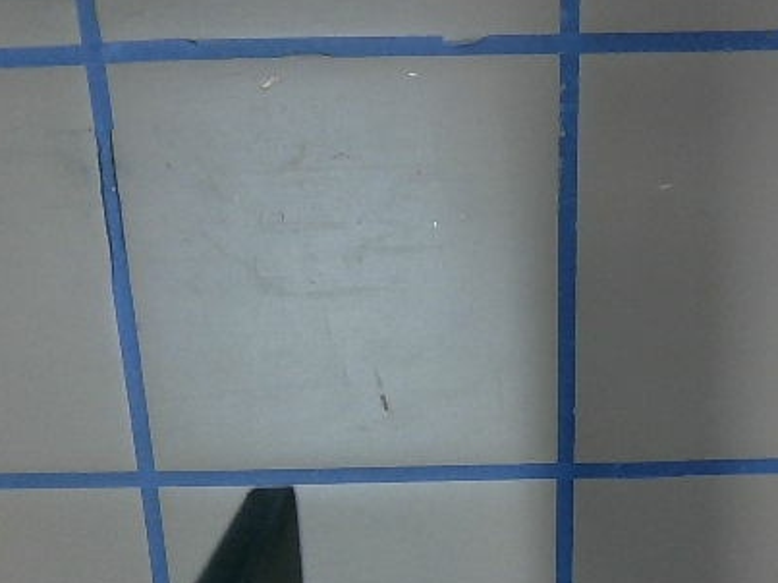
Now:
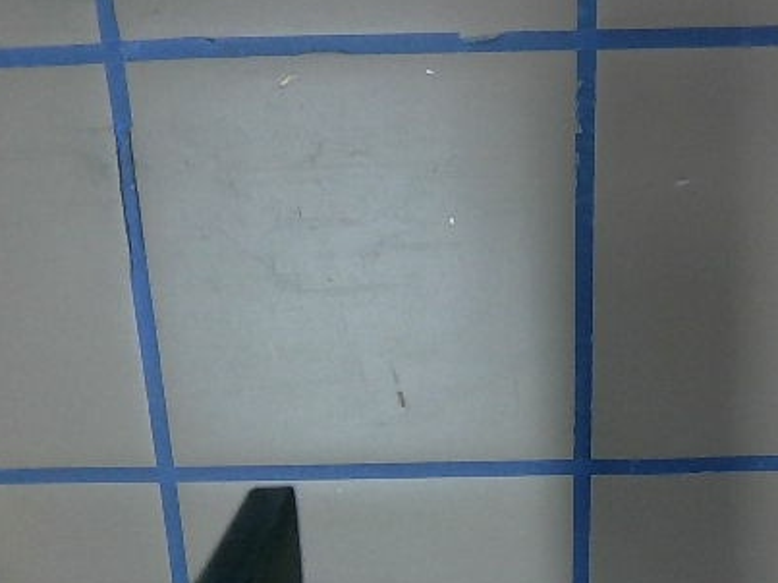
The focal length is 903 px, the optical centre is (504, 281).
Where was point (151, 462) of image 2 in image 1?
[132, 466]
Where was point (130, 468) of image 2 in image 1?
[110, 472]
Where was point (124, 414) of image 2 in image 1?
[105, 418]
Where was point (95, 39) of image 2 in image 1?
[76, 40]
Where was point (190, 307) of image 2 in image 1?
[171, 311]
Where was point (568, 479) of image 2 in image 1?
[552, 483]
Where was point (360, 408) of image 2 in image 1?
[342, 411]
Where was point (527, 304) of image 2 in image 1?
[511, 307]
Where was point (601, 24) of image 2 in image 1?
[583, 28]
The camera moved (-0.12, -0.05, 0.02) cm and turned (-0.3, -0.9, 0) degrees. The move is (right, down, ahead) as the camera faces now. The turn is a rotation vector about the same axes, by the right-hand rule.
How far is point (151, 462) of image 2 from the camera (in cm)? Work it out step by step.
Same point in image 1: (132, 466)
Lens distortion: small
With the camera's turn undone = (132, 466) rotated by (0.3, 0.9, 0) degrees = (149, 460)
Disparity in x = 149 - 151 = -2 px, too small to triangulate
Depth by eye ≈ 51.8 cm
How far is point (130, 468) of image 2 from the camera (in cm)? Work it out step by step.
Same point in image 1: (110, 472)
Lens distortion: small
With the camera's turn undone = (110, 472) rotated by (0.3, 0.9, 0) degrees = (127, 466)
Disparity in x = 127 - 130 = -3 px, too small to triangulate
Depth by eye ≈ 51.9 cm
